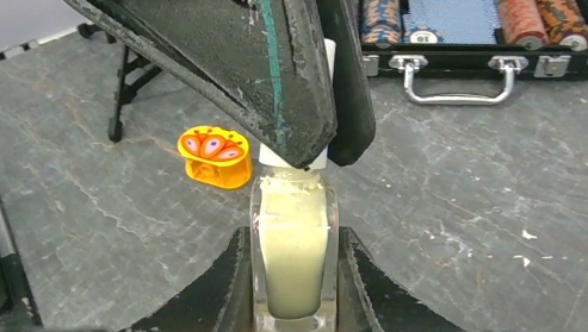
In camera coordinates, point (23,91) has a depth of 55.8 cm.
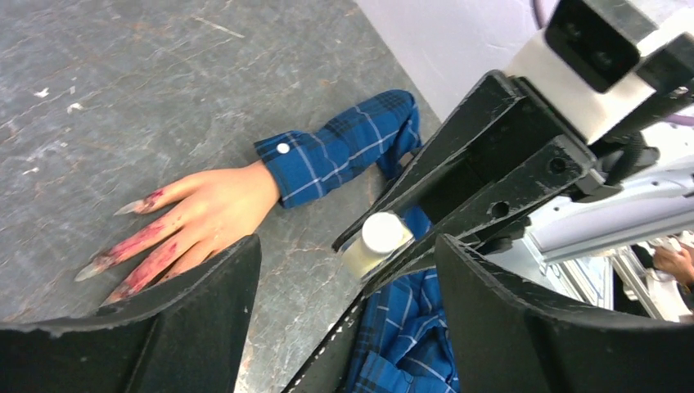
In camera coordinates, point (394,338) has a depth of 43.1 cm.
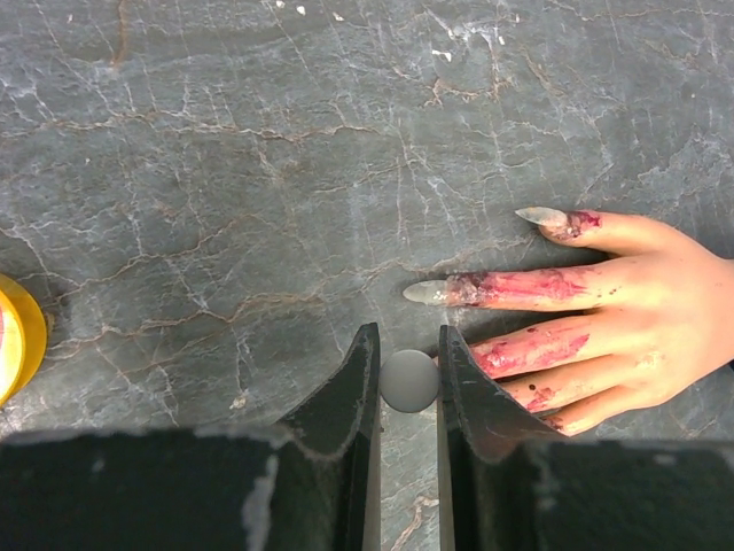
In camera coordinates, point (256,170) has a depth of 16.5 cm.
